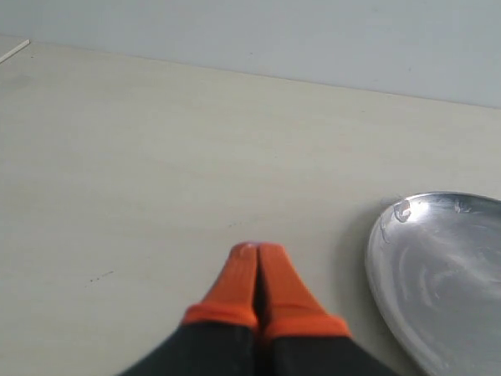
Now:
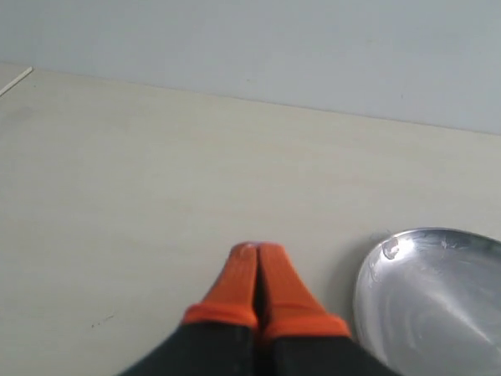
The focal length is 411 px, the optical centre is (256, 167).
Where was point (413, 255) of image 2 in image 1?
[426, 219]
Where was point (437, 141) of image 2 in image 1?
[446, 115]
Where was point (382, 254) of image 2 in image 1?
[394, 216]
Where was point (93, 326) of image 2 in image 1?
[91, 281]
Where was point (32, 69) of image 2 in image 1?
[29, 41]
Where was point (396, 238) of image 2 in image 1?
[408, 201]
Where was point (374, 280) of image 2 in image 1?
[386, 242]
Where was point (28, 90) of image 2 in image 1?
[25, 61]
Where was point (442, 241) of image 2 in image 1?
[456, 206]
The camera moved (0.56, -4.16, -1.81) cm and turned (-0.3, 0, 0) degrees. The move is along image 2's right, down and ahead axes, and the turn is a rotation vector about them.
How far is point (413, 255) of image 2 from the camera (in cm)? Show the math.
Same point in image 1: (426, 219)
Lens distortion: small
Corrected for the turn = (426, 219) rotated by (0.3, 0, 0) degrees = (426, 217)
Shift in y = 217 - 255 = -38 px
Pixels from centre = 217 - 167 = 50 px
Depth = (focal length * move down - pixels from centre * move ahead) / shift = (411 * (-4.16) - 50 * (-1.81)) / (-38) = (-1709.76 - (-90.5)) / (-38) = -1619.26 / (-38) = 42.6 cm
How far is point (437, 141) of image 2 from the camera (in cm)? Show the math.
Same point in image 1: (446, 115)
Lens distortion: small
Corrected for the turn = (446, 115) rotated by (0.3, 0, 0) degrees = (446, 113)
Shift in y = 113 - 141 = -28 px
Pixels from centre = 113 - 167 = -54 px
Depth = (focal length * move down - pixels from centre * move ahead) / shift = (411 * (-4.16) - (-54) * (-1.81)) / (-28) = (-1709.76 - 97.74) / (-28) = -1807.5 / (-28) = 64.6 cm
